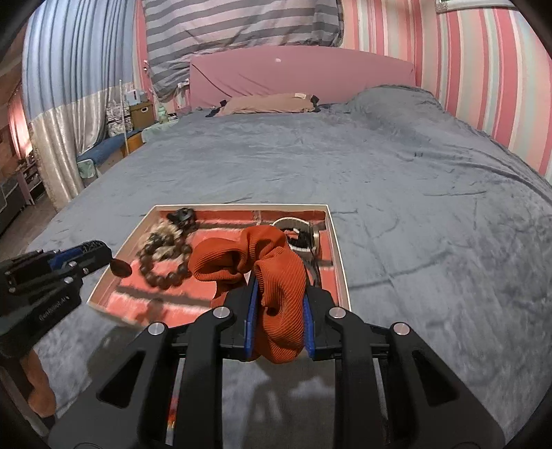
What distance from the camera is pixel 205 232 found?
353 millimetres

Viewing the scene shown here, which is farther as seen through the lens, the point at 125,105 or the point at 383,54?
the point at 125,105

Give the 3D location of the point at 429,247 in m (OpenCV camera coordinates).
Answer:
(0.261, 0.047, 0.292)

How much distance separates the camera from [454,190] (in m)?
0.381

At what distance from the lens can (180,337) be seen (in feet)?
0.212

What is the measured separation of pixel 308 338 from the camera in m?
0.067

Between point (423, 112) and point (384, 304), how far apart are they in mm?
1295

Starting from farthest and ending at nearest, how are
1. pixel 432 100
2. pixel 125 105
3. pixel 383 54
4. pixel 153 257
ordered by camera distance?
pixel 125 105 > pixel 383 54 > pixel 432 100 > pixel 153 257

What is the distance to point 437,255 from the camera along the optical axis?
27.4 centimetres

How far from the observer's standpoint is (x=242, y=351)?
0.197 ft

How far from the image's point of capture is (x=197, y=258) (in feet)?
0.383

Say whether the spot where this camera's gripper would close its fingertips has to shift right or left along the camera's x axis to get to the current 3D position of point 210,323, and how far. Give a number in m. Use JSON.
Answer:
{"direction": "left", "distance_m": 0.024}

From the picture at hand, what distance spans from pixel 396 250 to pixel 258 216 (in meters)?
0.241

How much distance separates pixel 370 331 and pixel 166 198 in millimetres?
500

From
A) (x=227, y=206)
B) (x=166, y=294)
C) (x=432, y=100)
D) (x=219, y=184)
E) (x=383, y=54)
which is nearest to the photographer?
(x=166, y=294)

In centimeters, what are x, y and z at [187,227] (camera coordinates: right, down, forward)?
(-15.3, 1.4, 34.6)

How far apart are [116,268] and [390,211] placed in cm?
44.9

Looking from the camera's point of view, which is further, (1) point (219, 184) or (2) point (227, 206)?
(1) point (219, 184)

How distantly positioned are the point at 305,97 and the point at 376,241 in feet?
4.923

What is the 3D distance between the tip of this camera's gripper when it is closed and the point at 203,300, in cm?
16.3

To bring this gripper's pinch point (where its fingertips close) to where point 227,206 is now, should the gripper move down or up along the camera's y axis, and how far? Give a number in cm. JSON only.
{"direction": "up", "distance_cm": 5.9}

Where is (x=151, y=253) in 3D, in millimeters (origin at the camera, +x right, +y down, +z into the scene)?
(-192, 51, 286)

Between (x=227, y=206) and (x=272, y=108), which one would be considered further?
(x=272, y=108)

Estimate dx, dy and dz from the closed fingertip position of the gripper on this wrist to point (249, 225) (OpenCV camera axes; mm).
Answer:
(-47, -27, 238)

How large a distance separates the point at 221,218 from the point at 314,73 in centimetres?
159.5

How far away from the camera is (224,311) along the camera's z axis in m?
0.074

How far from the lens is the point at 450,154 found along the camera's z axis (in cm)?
46.6
